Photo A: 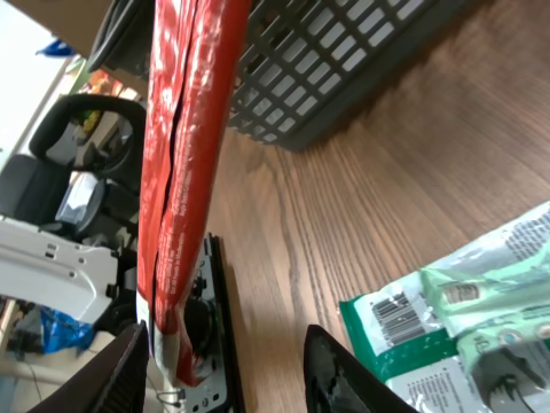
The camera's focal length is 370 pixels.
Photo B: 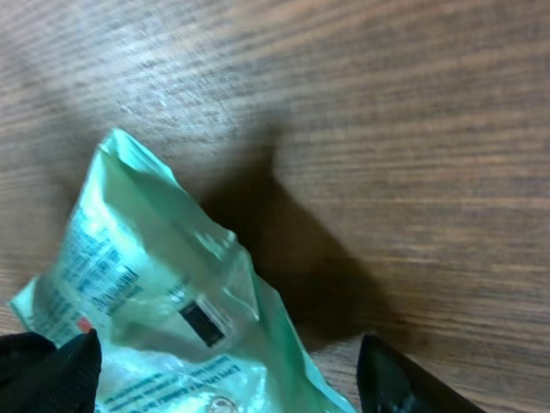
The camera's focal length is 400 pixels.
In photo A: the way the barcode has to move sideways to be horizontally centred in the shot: left.
